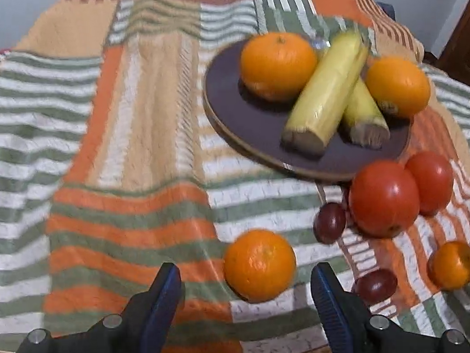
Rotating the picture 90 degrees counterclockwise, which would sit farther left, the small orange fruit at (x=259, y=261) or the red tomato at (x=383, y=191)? the red tomato
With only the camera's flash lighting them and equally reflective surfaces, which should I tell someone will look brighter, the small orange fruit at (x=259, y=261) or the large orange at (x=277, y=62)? the small orange fruit
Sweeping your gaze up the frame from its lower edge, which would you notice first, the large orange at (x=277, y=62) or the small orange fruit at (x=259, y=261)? the small orange fruit
